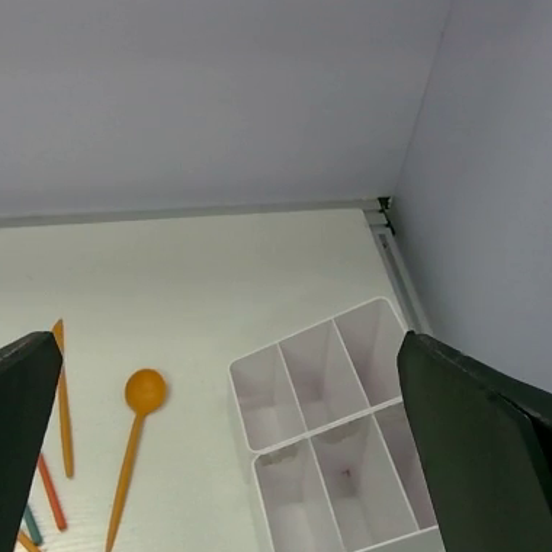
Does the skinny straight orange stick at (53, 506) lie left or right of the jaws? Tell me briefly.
Confirmed: left.
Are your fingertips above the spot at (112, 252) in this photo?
No.
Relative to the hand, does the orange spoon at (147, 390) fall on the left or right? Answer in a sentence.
Pretty sure it's left.
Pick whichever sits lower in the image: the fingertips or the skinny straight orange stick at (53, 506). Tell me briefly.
The skinny straight orange stick at (53, 506) is lower in the image.
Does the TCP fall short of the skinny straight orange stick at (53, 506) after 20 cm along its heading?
No
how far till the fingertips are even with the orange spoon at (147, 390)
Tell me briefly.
Around 20.1 cm to go.
